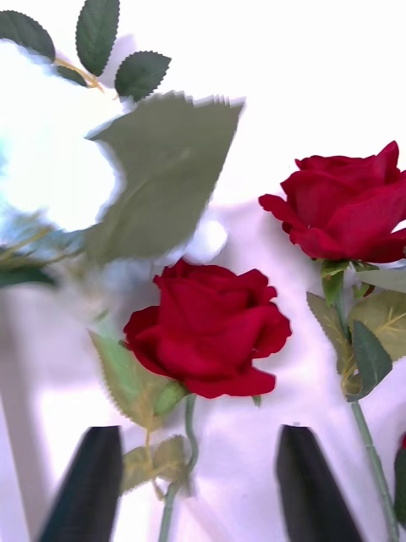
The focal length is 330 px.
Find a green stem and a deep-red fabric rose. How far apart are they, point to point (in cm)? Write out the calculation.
Green stem: pixel (169, 500), depth: about 21.8 cm
Deep-red fabric rose: pixel (330, 207), depth: about 17.3 cm
Gap across the image: about 20.5 cm
Depth gap = 21.8 - 17.3 = 4.5 cm
Straight-line distance = sqrt(gap across the image^2 + depth gap^2) = sqrt(20.5^2 + 4.5^2) = 21.0 cm
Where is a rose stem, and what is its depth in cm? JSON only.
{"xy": [381, 483], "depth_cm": 22.3}
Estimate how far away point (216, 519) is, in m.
0.218
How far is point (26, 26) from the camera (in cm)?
22.3
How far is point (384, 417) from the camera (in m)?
0.226
